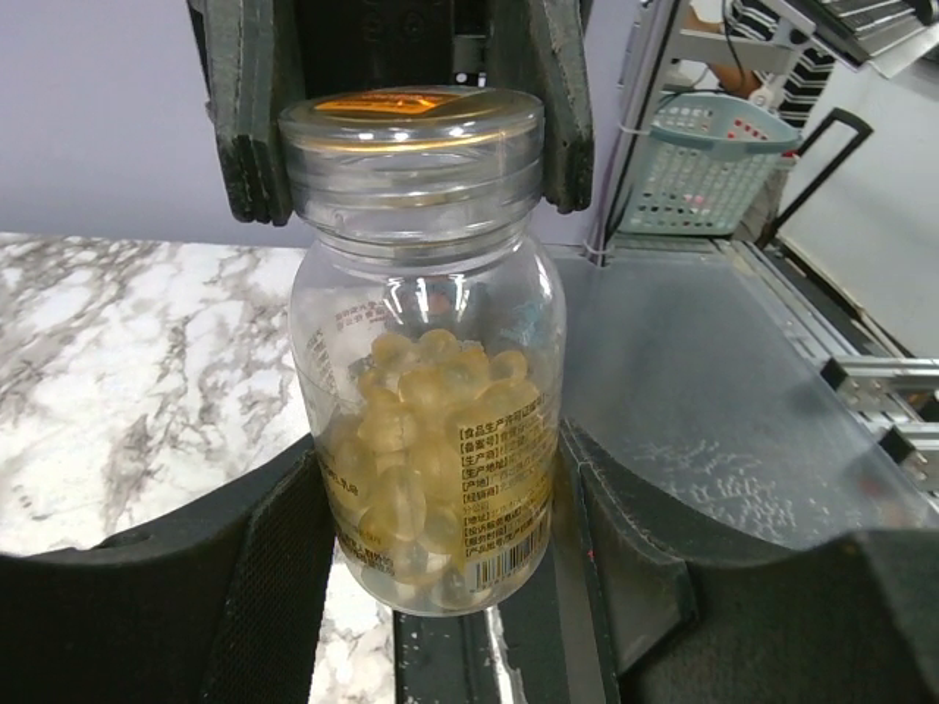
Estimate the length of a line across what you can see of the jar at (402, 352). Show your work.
Actual span ~ 5.0 cm
Edges: (294, 357), (563, 345)
Span in pixels = sqrt((563 - 294)**2 + (357 - 345)**2) = 269 px
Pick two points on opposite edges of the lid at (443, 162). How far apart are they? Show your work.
Actual span ~ 3.7 cm
Edges: (287, 172), (539, 157)
Span in pixels = sqrt((539 - 287)**2 + (172 - 157)**2) = 252 px
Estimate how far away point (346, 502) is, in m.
0.11
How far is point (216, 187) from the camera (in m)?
0.70
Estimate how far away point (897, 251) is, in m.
2.28
